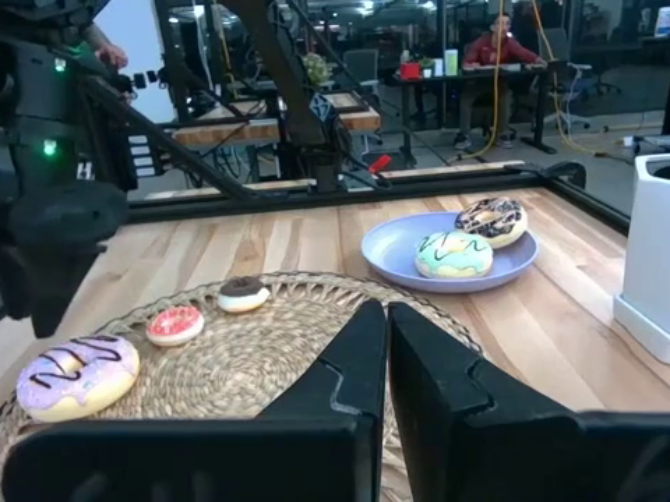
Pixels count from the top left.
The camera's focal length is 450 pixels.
Operator: How far from the camera would you say the tiny red donut @ (175, 325) is? Use cm. Digits only.
Robot: 41.0
Operator: What's the difference between how far the spot at pixel (489, 53) is and how far the white-green @ (454, 254) is from the camera? Use cm. Digits only.
Robot: 298.7
Operator: From the camera, how far is the spot at pixel (649, 70)? Use cm. Digits only.
Robot: 375.7
Operator: Where along the depth axis is the spot at pixel (619, 216), counting from the camera? Use cm. Digits only.
Robot: 57.2
Operator: Ranking the spot at pixel (496, 112) and the spot at pixel (16, 181) by distance from the camera, which comes out farther?
Robot: spot at pixel (496, 112)
